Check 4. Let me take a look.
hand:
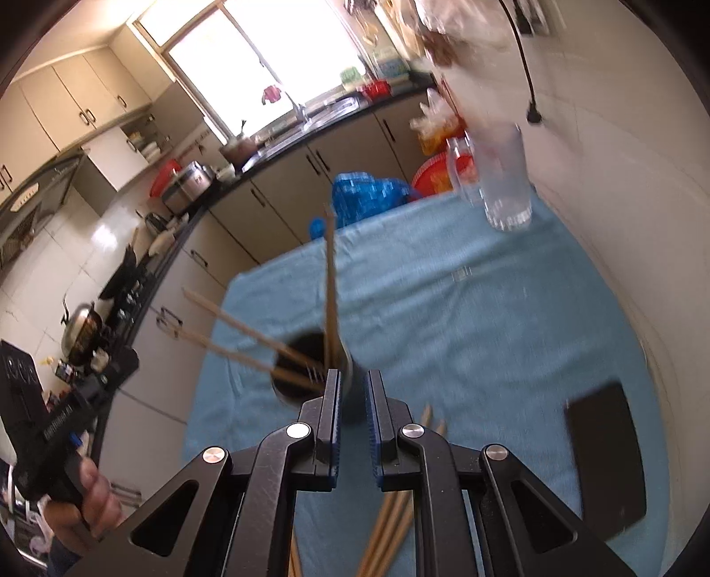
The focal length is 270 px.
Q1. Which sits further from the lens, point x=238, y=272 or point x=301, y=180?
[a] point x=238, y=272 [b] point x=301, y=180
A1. [a]

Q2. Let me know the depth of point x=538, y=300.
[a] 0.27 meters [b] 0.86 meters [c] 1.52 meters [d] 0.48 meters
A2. [a]

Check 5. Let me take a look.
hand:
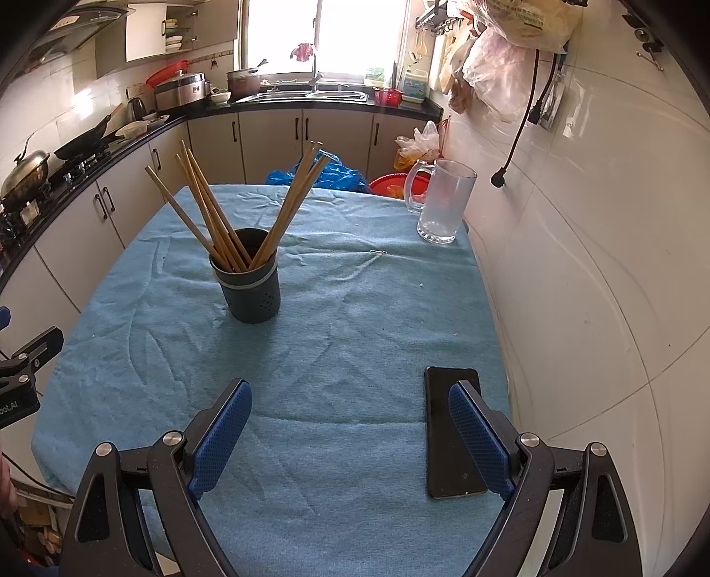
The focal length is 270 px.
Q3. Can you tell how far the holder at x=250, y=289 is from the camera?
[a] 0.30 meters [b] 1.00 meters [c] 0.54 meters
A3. [a]

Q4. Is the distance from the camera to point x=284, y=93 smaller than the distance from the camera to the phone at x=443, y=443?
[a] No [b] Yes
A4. [a]

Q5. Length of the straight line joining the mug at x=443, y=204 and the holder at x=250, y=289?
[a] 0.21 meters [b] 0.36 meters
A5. [b]

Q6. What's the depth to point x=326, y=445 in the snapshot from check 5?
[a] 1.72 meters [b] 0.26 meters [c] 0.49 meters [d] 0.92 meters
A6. [b]

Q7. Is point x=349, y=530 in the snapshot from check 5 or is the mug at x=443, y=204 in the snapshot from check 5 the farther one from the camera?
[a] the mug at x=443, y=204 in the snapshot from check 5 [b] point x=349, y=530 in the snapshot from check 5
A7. [a]

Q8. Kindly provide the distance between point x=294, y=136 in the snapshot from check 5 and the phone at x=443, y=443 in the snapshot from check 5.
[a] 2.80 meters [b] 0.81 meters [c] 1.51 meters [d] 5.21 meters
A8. [c]

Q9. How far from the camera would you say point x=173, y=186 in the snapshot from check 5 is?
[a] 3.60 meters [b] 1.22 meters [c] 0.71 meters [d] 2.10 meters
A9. [b]

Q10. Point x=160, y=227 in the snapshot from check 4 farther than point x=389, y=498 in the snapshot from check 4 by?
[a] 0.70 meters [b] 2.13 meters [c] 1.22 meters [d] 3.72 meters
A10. [c]

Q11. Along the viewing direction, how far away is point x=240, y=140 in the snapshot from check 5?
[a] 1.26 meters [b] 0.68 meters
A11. [a]

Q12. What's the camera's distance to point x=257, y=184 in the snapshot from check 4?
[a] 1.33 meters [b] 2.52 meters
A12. [a]

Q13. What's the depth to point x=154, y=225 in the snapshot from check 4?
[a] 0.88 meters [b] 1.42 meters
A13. [b]

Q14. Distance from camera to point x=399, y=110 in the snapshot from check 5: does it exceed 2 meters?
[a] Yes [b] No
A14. [b]

